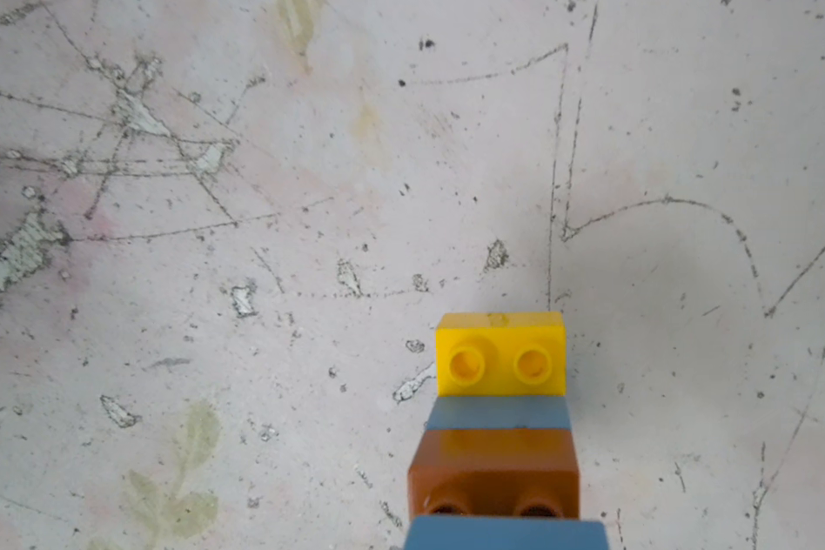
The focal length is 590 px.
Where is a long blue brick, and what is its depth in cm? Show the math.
Position in the image: (459, 411)
Endpoints: (431, 412), (568, 412)
Span in pixels = 568 - 431 = 137 px
True span ≈ 3.1 cm
Distance = focal length · true span / span in pixels = 590 · 3.1 / 137 = 13.4 cm
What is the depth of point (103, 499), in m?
0.218
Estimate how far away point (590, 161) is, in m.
0.189
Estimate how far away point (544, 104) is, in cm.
18.7
